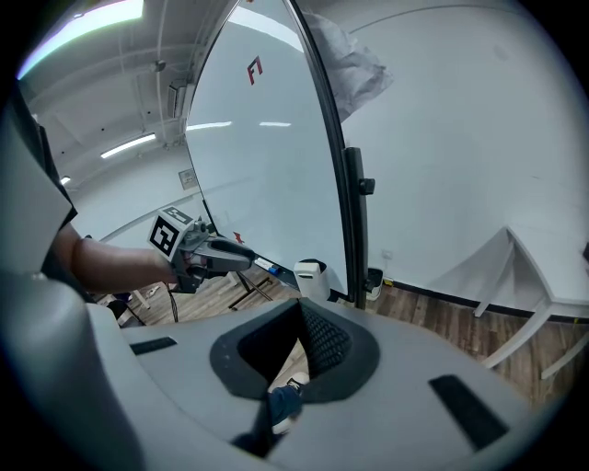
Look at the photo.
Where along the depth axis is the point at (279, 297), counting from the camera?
1407 millimetres
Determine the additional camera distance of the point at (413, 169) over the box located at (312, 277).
389 millimetres
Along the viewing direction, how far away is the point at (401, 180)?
759 millimetres
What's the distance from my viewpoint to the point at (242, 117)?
286 millimetres
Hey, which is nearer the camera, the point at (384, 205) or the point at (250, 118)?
The point at (250, 118)
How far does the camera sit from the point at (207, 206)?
1022 millimetres
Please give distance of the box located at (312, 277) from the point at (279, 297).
1296 millimetres
